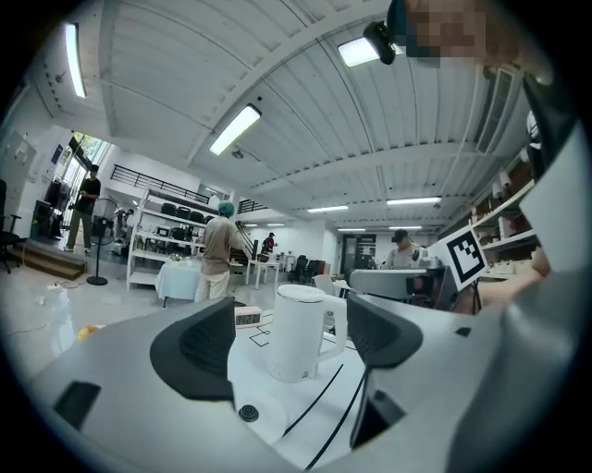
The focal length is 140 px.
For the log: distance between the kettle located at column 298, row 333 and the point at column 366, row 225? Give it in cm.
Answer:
518.5
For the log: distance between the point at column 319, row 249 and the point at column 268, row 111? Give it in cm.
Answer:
421.2
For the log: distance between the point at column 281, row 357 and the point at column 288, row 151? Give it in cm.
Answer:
267.6
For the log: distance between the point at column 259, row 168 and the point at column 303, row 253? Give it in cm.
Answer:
333.1
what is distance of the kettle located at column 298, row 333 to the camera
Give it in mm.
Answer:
276
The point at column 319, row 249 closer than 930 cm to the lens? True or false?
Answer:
true
